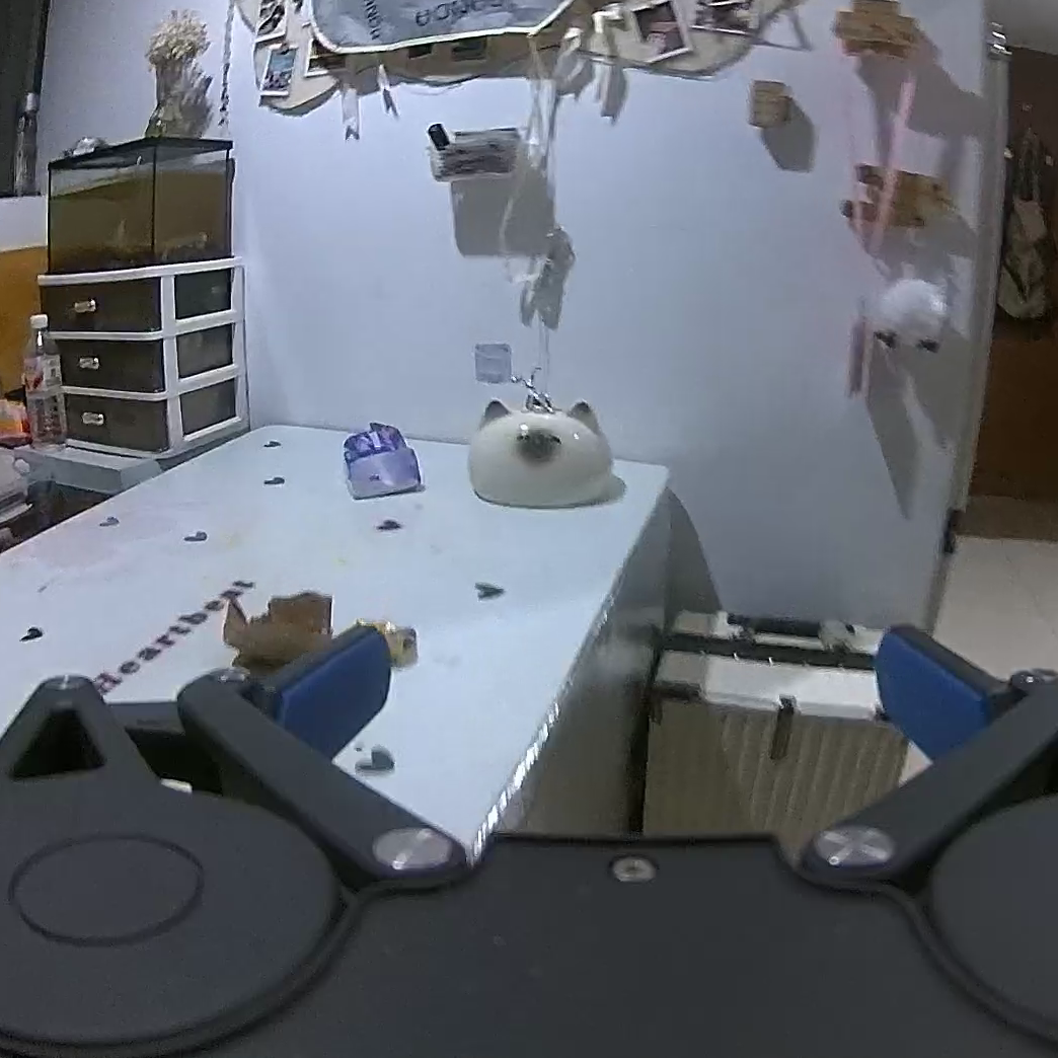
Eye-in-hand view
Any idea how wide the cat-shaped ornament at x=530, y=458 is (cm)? 11.6 centimeters
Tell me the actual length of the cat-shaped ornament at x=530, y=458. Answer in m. 0.175 meters
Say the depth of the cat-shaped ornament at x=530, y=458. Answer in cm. 88.8 centimeters
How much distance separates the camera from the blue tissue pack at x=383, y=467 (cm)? 91.2 centimeters
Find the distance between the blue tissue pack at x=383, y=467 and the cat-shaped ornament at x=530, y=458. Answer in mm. 194 millimeters
